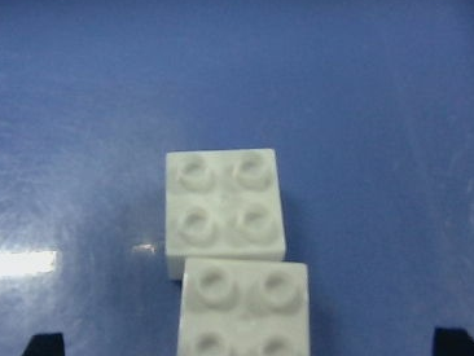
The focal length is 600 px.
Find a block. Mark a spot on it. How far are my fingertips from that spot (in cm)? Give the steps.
Where the fingertips would meet: at (245, 345), depth ≈ 16.0 cm
Block: at (242, 328), depth ≈ 15.0 cm
Ahead = object depth - fingertip depth = 15.0 - 16.0 = -1.0 cm
Right of the fingertips ≈ -0.1 cm
Down from the fingertips ≈ -0.8 cm
Distance = √(ahead² + right² + down²) = √((-1.0)² + (-0.1)² + (-0.8)²) = 1.3 cm
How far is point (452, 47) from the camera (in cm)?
22.4
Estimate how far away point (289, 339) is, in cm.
14.8
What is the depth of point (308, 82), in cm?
21.5
